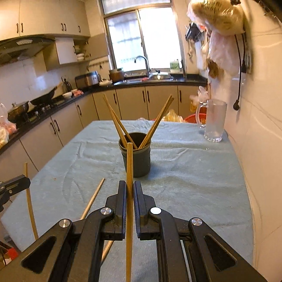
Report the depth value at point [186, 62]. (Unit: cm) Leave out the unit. 157.9
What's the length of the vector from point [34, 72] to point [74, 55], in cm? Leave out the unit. 61.8
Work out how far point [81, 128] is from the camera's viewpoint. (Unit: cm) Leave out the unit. 148.3
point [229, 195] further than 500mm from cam No.
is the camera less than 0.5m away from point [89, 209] Yes.
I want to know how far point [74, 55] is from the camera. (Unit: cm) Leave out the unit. 145.9
